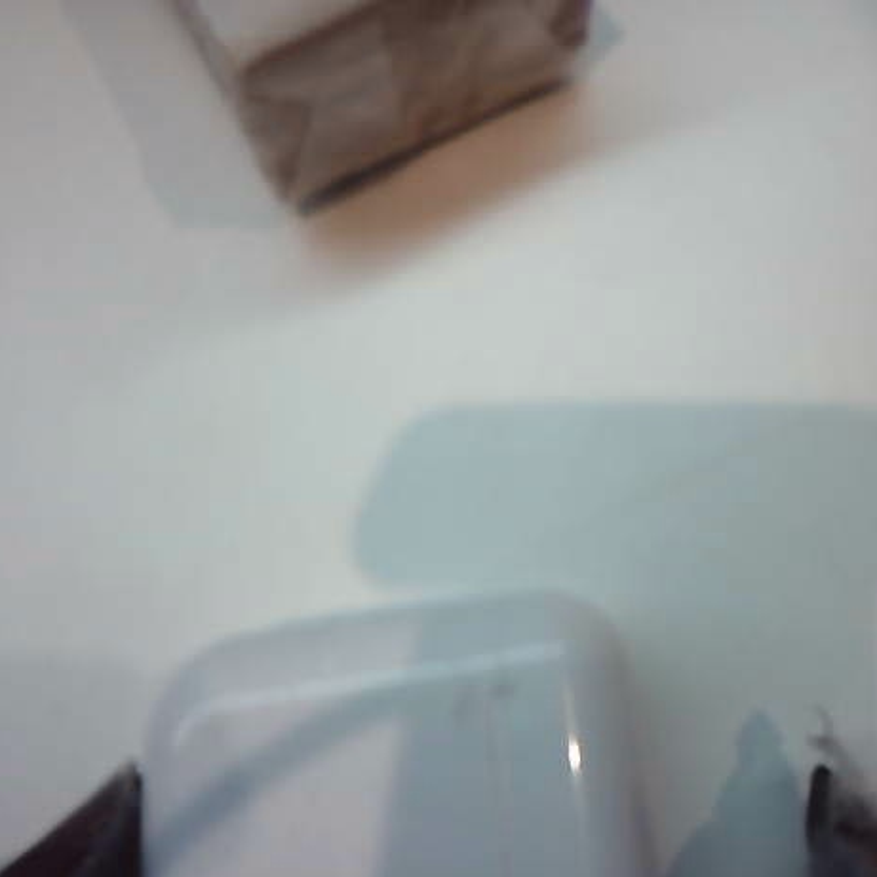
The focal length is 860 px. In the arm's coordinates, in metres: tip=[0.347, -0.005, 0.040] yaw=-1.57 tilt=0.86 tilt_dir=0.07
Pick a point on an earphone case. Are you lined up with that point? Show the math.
Earphone case: pixel (394, 763)
Going straight down, the gripper lands at: (475, 804)
Gap right in the image ~ -0.007 m
Gap up in the image ~ 0.004 m
Image right, in the arm's axes = (cos(yaw), sin(yaw)) = (cos(-1.57), sin(-1.57)) = (0.001, -1.000)
Image up, in the arm's axes = (-sin(yaw), cos(yaw)) = (1.000, 0.001)
Move = gap right * image right + gap up * image up = -0.007 * (0.001, -1.000) + 0.004 * (1.000, 0.001) = (0.004, 0.007) m
Goal = tip + move = (0.347, -0.005) + (0.004, 0.007) = (0.351, 0.002) m
Distance to move = sqrt(0.004**2 + 0.007**2) = 0.008 m
Lined up (within 0.02 m)? 0.008 < 0.02, so yes
